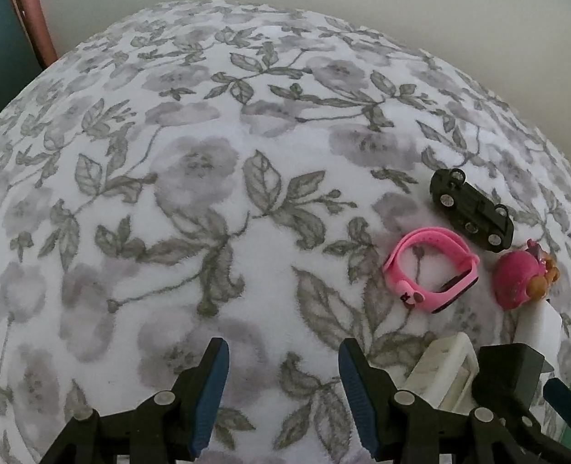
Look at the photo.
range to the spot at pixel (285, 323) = 5.7 inches
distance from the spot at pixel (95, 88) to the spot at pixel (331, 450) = 16.5 inches
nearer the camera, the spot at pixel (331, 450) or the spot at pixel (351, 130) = the spot at pixel (331, 450)
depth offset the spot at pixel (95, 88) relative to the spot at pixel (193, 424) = 7.7 inches
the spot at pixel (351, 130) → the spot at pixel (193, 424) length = 8.6 inches
